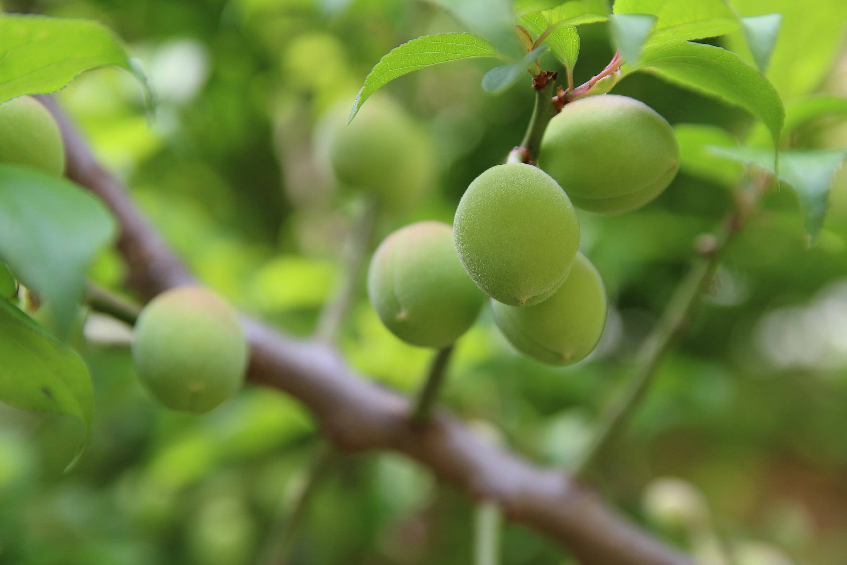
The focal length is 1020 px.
The green apricot at x=516, y=234 has a width of 31 millimetres.
